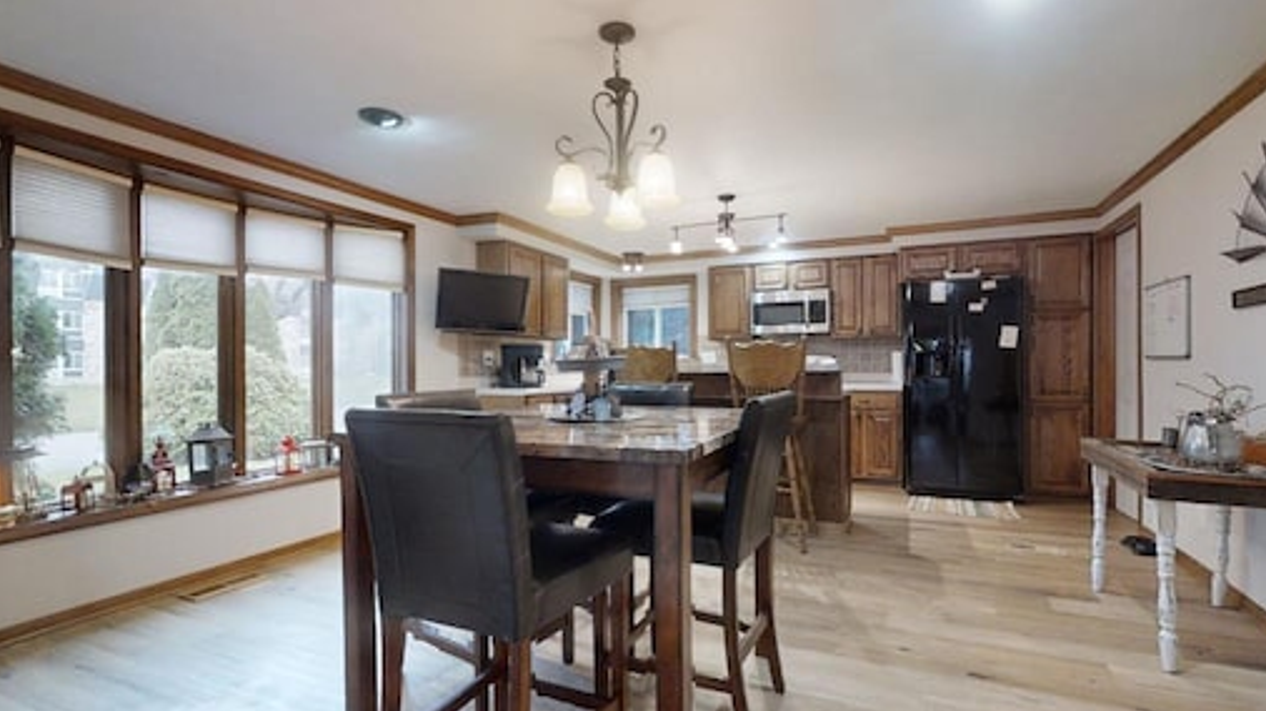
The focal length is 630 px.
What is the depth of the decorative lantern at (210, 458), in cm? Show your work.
Edges: (210, 422), (210, 487)
Actual size ~ 33.6 cm
Apparent size = 487 - 422 = 65 px
Distance from the camera = focal length * actual size / apparent size = 630 * 33.6 / 65 = 325.7 cm
